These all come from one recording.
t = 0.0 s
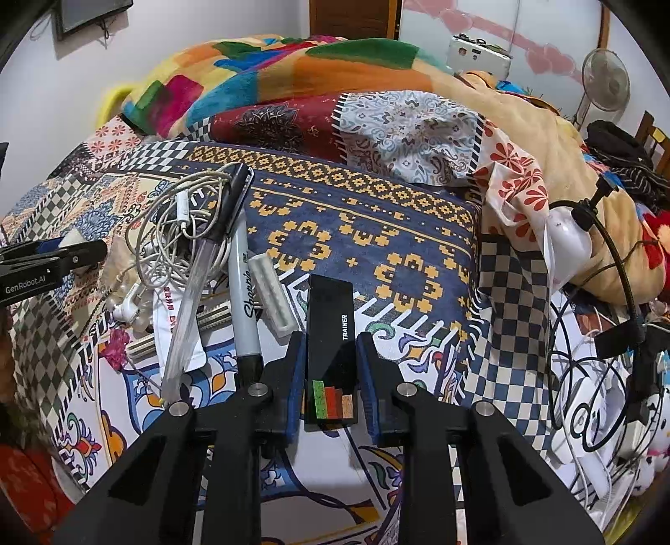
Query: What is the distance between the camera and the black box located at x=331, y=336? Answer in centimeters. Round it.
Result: 12 centimetres
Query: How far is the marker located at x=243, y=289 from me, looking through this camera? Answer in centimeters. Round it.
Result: 12 centimetres
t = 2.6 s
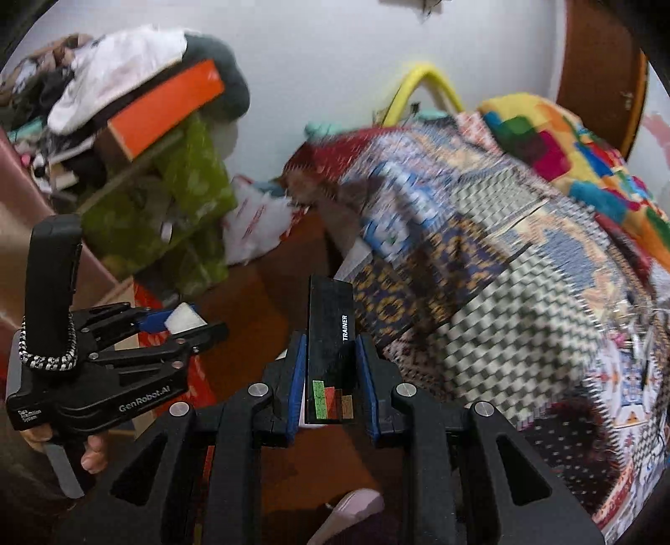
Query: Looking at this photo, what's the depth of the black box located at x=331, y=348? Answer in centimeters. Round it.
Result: 12 centimetres
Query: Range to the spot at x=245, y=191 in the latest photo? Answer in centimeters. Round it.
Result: 82 centimetres
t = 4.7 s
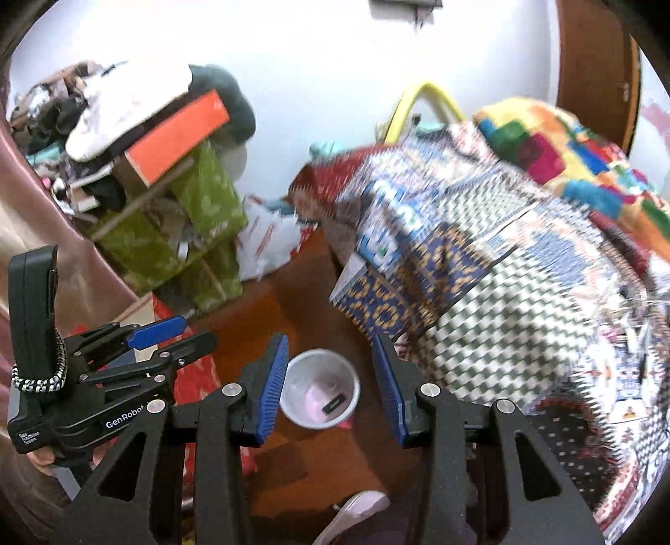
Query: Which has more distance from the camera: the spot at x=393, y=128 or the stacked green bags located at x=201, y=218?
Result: the spot at x=393, y=128
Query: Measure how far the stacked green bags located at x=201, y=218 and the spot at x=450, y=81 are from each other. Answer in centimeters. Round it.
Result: 150 centimetres
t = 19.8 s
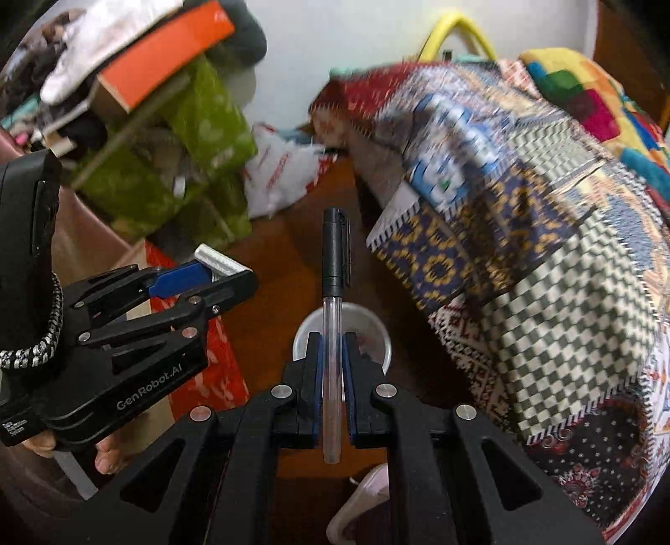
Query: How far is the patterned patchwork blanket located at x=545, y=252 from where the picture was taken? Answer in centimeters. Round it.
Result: 20 centimetres
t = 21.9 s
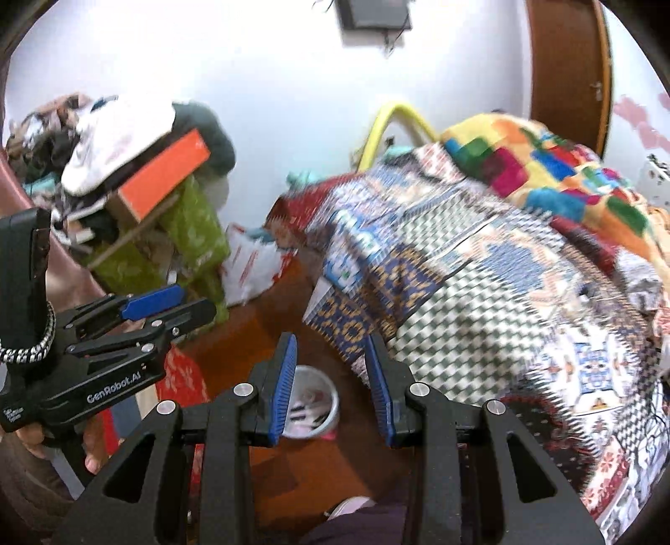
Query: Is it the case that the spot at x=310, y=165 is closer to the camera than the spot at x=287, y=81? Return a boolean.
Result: false
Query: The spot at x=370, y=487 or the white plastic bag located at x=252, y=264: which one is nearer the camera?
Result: the spot at x=370, y=487
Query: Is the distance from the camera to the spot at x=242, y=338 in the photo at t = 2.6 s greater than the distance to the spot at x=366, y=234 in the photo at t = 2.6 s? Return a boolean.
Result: true
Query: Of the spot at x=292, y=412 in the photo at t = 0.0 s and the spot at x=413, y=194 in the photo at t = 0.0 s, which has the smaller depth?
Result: the spot at x=292, y=412 in the photo at t = 0.0 s
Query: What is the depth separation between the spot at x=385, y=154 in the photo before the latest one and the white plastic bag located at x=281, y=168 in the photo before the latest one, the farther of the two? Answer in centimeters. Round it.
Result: 41 centimetres
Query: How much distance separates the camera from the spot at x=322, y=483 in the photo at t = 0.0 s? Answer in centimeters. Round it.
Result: 9 centimetres
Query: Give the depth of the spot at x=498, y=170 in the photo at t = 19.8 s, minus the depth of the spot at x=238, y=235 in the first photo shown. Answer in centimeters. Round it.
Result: 9 centimetres
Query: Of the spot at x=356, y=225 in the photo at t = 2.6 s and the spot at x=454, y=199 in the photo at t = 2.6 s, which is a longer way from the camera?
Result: the spot at x=356, y=225 in the photo at t = 2.6 s
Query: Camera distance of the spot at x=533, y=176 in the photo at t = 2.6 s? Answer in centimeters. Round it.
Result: 41 centimetres
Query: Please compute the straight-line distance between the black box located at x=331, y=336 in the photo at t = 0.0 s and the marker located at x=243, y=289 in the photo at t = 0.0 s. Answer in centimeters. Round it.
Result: 5 centimetres
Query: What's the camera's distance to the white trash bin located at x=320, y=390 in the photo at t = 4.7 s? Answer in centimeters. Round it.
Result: 68 centimetres
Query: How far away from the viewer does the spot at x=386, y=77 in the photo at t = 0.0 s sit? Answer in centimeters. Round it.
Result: 24 centimetres
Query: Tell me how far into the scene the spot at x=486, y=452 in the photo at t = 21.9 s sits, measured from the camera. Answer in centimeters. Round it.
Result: 5 centimetres
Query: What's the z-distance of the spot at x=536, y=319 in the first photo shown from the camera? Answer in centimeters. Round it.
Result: 18 centimetres
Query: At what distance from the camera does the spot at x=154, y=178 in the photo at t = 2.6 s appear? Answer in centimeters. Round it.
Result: 48 centimetres
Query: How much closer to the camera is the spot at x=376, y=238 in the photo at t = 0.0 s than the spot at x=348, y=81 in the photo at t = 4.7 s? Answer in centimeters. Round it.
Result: 75 centimetres
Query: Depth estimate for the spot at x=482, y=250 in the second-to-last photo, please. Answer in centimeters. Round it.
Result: 27 centimetres
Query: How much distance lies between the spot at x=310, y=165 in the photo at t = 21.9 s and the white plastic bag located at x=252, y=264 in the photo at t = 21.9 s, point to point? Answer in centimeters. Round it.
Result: 59 centimetres
